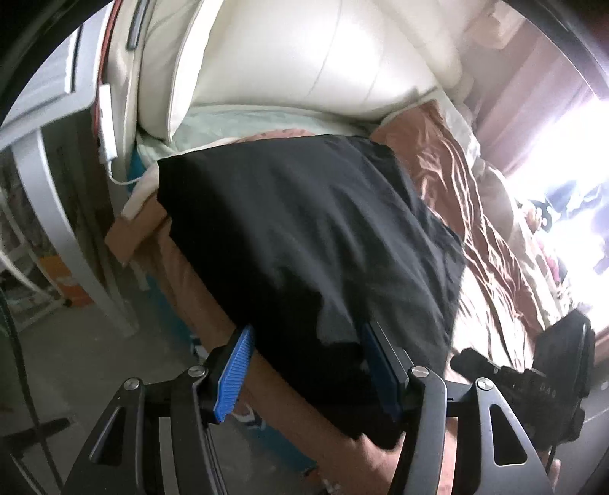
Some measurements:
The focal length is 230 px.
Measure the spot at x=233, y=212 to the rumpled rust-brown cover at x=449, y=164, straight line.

75.7 centimeters

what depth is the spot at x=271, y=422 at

19.0 centimeters

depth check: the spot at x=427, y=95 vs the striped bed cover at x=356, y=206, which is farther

I can't spot any striped bed cover.

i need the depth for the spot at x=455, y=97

91.8 centimeters

